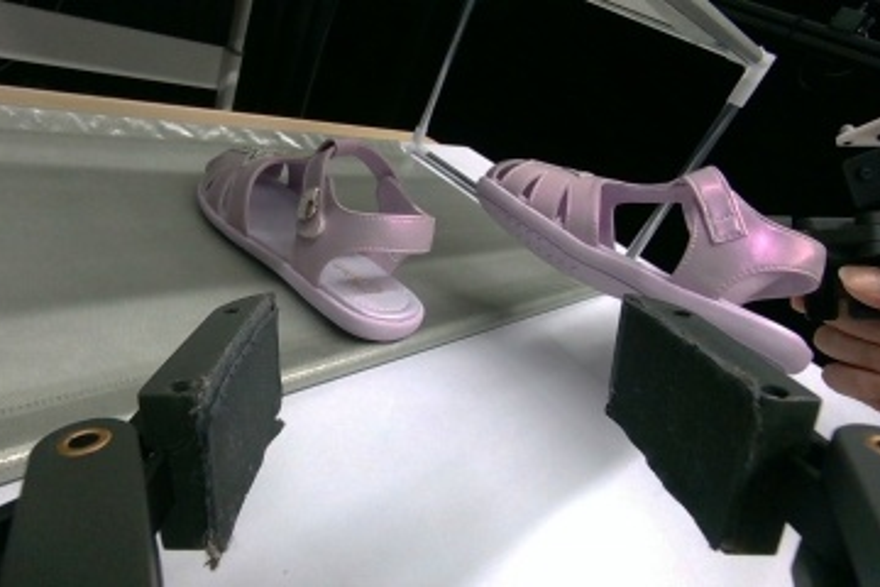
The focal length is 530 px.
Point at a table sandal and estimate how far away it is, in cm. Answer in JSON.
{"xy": [333, 250], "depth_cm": 24.6}
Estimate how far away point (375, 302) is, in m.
0.260
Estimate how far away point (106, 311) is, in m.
0.220
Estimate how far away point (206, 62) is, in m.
1.775
